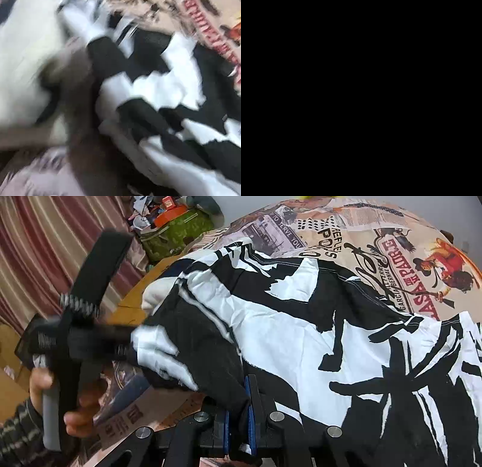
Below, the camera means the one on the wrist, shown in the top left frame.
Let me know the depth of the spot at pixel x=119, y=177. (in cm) The spot at pixel x=119, y=177 sits about 15.6 centimetres away.
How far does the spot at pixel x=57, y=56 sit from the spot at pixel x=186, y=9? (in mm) My estimate is 424 millimetres.
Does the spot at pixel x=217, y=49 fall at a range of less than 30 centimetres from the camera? nope
